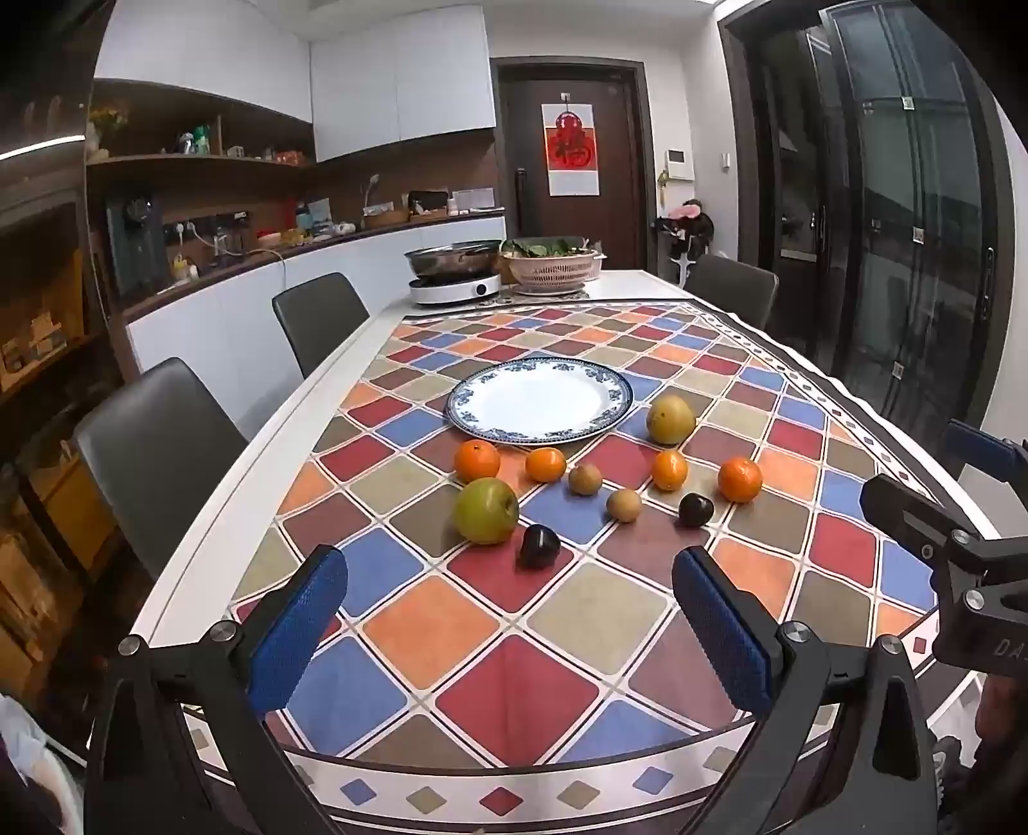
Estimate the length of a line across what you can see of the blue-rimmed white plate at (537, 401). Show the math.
True size ≈ 21.5 cm
Edge pixels: (448, 401), (632, 401)
Size in the image = 632 - 448 = 184 px
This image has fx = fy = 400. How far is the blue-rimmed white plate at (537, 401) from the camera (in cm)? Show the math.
Distance = focal length × true size / size in the image = 400 × 21.5 / 184 = 46.7 cm
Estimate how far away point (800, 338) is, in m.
1.80
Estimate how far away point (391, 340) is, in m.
0.76
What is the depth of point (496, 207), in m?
2.05
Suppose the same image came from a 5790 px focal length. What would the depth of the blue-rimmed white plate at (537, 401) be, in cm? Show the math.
Distance = focal length × true size / size in the image = 5790 × 21.5 / 184 = 676.5 cm
